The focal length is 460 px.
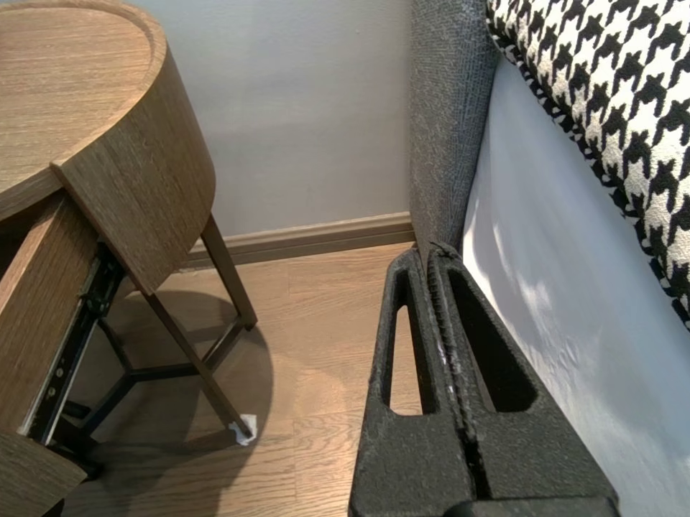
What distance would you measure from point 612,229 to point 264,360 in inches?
30.03

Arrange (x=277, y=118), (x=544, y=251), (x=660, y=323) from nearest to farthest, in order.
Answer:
(x=660, y=323) < (x=544, y=251) < (x=277, y=118)

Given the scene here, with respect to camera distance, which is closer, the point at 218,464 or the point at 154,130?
the point at 154,130

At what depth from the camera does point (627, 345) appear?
0.254 metres

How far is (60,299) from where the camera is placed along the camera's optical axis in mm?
349

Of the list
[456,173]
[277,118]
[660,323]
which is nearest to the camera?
[660,323]

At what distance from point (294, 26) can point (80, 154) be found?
1.385 feet

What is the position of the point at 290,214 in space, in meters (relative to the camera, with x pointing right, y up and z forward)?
(-0.114, 0.092, 0.960)

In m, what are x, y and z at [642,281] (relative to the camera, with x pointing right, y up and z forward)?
(0.154, -0.012, 0.235)

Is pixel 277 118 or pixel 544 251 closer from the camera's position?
pixel 544 251

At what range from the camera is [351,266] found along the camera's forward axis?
1060mm

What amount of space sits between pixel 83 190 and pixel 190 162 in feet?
0.379

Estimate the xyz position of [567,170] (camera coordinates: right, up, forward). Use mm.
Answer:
(136, 54, 280)

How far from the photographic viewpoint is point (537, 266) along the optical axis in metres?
0.351

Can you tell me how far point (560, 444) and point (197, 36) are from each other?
2.359 ft

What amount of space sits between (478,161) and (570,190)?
0.702 feet

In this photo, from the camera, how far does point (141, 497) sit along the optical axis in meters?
0.753

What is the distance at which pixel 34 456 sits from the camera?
0.279 metres

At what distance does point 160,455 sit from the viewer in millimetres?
799

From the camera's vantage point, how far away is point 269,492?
746 mm

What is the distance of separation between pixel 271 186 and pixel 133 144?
54.1 centimetres

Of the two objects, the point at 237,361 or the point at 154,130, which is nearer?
the point at 154,130

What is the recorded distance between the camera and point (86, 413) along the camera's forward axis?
802 mm
